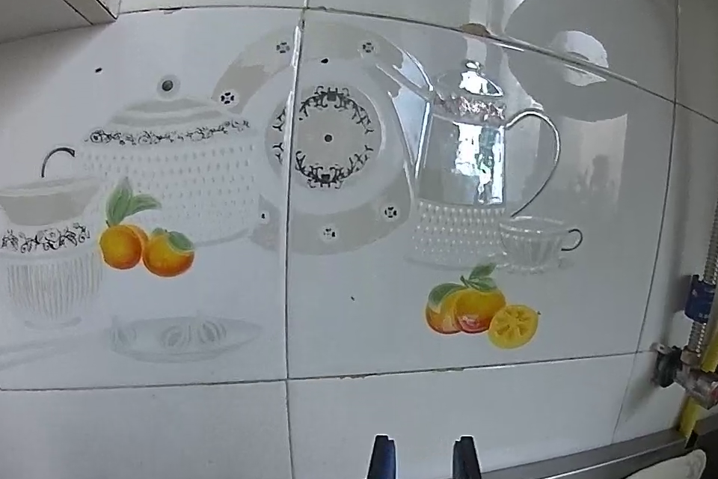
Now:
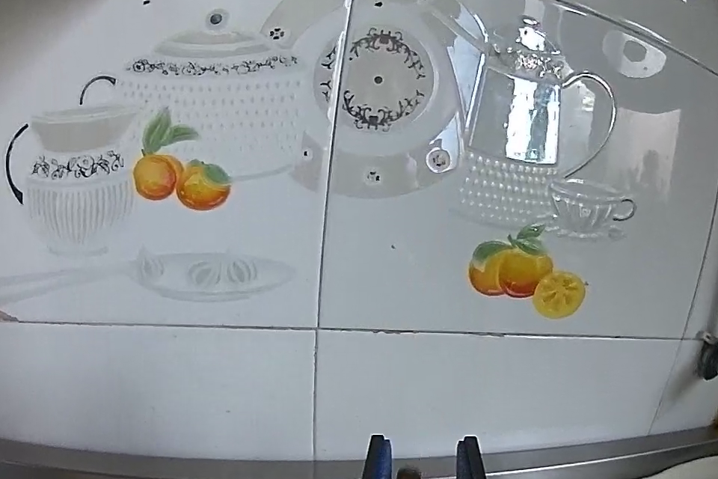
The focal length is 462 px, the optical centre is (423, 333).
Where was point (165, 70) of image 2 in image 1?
[122, 140]
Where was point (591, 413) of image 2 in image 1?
[552, 430]
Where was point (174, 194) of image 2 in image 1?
[141, 263]
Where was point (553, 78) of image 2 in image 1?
[496, 120]
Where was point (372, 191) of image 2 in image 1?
[329, 247]
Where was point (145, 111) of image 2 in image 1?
[106, 183]
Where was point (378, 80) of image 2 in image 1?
[328, 138]
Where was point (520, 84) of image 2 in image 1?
[465, 129]
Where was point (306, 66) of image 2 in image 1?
[257, 129]
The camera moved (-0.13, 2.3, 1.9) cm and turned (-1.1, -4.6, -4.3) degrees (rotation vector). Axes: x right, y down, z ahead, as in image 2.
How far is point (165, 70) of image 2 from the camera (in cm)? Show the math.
In image 1: (122, 140)
Lens distortion: too large to triangulate
Depth by eye: about 21.3 cm
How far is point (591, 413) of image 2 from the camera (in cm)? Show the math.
In image 1: (552, 430)
Lens distortion: too large to triangulate
Depth by eye: about 39.9 cm
